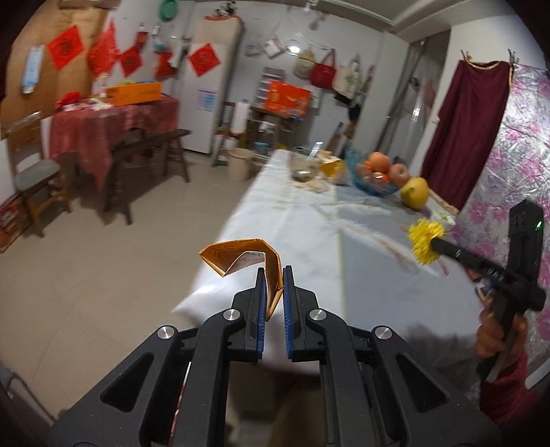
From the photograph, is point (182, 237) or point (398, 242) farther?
point (182, 237)

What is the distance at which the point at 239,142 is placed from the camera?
7.192 ft

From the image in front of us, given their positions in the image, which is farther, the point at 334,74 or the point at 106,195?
the point at 334,74

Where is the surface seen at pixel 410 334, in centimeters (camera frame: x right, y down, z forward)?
(21.4, 18.1, 25.0)

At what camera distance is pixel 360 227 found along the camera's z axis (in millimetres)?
486

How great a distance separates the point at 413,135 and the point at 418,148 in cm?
21.5

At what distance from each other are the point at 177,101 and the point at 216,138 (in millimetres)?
890

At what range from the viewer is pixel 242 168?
2.022m

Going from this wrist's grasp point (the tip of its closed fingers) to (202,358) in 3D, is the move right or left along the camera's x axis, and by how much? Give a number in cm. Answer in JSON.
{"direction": "left", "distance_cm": 2.2}

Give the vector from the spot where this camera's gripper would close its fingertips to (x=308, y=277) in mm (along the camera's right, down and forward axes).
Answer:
(50, 52, 182)

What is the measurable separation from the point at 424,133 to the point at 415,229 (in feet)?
4.940

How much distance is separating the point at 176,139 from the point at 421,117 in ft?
6.867

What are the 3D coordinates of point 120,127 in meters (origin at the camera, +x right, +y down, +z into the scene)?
(-0.966, -0.579, 0.961)

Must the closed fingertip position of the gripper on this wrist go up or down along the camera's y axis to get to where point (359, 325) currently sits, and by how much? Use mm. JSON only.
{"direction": "down", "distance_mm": 112}

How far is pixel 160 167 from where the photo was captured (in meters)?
1.940

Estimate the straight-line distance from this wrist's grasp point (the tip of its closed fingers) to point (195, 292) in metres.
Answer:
0.159

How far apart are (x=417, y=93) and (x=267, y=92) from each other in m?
1.807

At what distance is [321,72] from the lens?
190.2 cm

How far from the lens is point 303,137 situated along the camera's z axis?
96.37 inches

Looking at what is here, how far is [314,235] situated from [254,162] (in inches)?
76.12

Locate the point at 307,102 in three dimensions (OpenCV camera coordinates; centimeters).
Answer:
(32.8, -121.2, 193.4)

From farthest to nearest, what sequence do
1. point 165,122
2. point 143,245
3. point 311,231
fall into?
1. point 165,122
2. point 143,245
3. point 311,231

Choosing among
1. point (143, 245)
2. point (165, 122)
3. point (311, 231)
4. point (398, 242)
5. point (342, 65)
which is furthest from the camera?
point (342, 65)

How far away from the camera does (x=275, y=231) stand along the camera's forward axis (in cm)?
38.8

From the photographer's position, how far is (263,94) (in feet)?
6.843

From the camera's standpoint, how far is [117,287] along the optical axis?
2.727ft

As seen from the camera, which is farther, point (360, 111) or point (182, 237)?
point (360, 111)
